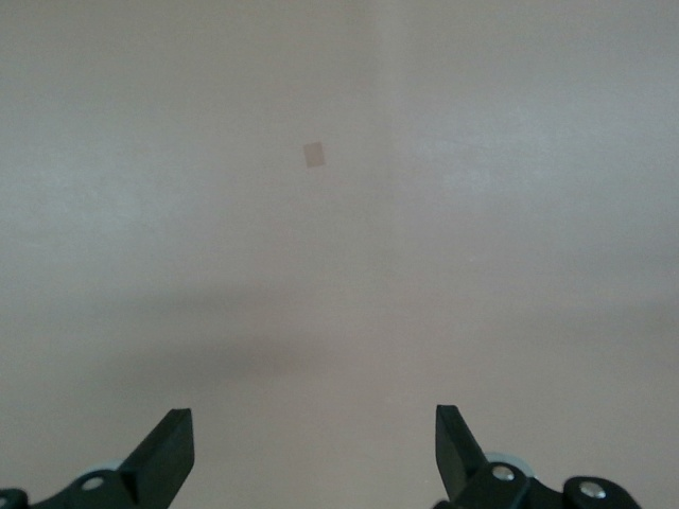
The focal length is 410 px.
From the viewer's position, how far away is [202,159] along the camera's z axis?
0.527 m

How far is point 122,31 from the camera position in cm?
51.1

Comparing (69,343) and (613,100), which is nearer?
(613,100)

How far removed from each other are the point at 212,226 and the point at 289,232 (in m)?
0.100

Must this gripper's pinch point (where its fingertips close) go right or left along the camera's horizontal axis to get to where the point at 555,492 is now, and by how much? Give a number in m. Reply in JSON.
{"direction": "right", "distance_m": 0.065}

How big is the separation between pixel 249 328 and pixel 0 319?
0.338 meters

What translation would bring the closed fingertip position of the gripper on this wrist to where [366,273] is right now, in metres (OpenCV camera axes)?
(0.041, -0.044, 0.376)

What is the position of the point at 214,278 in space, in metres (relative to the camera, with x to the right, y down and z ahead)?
(-0.169, 0.025, 0.543)

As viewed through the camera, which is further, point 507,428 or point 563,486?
point 507,428

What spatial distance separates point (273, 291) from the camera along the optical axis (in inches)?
21.41

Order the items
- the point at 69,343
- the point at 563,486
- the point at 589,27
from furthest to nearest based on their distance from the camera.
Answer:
the point at 69,343 > the point at 589,27 > the point at 563,486

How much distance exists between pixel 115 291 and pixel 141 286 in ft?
0.121

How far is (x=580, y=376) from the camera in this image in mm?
551

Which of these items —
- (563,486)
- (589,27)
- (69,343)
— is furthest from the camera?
(69,343)

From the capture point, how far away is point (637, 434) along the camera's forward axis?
55.8cm

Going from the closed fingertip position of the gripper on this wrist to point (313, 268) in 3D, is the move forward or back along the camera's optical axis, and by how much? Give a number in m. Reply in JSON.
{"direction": "forward", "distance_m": 0.376}

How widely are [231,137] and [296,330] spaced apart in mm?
264

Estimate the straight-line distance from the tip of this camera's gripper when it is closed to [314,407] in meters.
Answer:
0.421

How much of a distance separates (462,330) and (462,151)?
23.4cm

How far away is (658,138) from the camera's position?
1.699 feet

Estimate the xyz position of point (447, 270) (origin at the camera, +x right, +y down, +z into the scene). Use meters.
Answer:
(0.137, 0.015, 0.539)

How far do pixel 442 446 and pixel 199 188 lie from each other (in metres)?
0.475

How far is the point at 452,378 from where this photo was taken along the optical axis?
1.816 ft

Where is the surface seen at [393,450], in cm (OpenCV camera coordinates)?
(6.9, 26.4, 56.5)

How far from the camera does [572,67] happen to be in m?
0.510

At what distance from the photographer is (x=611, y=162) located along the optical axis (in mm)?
522
